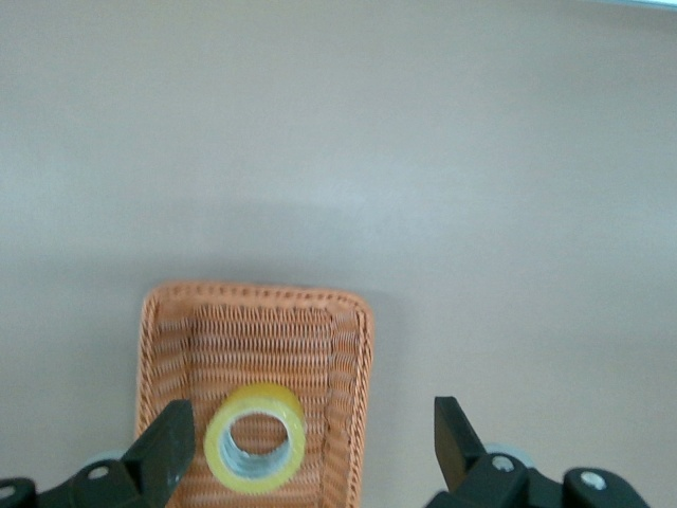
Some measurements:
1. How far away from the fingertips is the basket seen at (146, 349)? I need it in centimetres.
32.2
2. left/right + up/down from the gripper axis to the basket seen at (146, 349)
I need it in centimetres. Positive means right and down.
[-18.8, 6.7]
